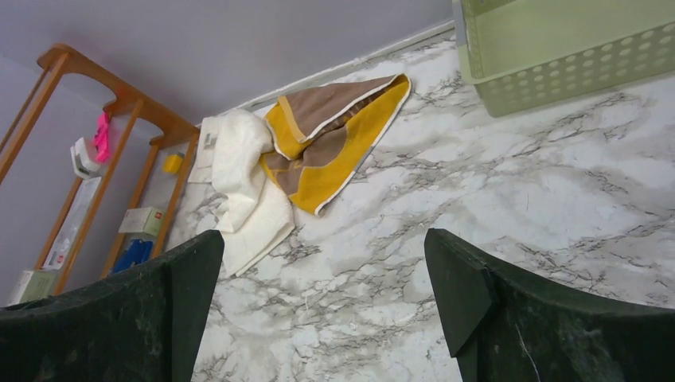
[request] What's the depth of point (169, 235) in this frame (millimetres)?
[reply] 727 millimetres.
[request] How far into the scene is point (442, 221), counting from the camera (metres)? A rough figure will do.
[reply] 0.42 metres.
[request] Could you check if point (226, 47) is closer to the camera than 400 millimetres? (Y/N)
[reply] N.
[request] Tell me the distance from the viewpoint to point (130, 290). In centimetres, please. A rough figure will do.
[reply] 8 centimetres.
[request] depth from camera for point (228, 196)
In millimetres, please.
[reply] 625 millimetres.
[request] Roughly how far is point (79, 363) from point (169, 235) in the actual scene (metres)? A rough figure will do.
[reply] 0.73 metres.
